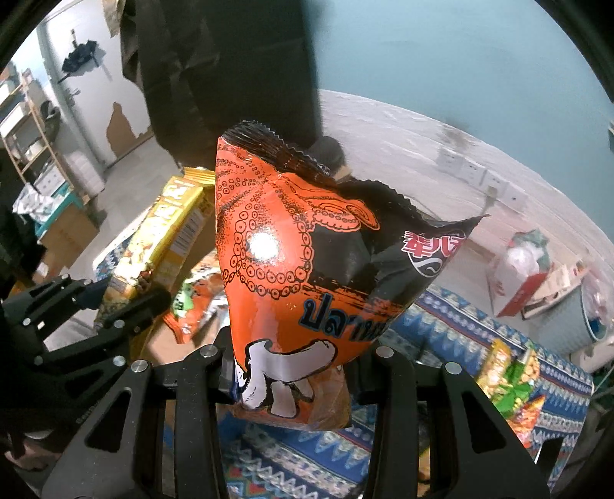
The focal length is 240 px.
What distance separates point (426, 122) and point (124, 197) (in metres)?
1.803

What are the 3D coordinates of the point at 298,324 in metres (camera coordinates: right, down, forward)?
(0.000, 0.020, 0.060)

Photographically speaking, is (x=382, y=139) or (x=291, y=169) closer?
(x=291, y=169)

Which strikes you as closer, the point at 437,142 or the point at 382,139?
the point at 437,142

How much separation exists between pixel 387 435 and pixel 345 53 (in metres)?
0.899

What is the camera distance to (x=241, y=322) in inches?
2.57

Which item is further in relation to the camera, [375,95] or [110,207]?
[110,207]

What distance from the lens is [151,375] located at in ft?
0.204

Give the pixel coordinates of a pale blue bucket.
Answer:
(591, 311)

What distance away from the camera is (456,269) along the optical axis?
0.720 meters

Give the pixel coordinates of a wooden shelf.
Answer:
[23,127]

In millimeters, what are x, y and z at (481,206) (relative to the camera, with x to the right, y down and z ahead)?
(634, -144, 622)

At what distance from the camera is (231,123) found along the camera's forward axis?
63.3cm

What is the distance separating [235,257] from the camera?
0.214ft

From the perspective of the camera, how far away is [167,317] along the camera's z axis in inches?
12.35

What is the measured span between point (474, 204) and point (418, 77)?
460 millimetres

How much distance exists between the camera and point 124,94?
1.462 m

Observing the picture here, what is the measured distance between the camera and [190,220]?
0.154 meters

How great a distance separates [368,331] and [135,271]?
0.487ft
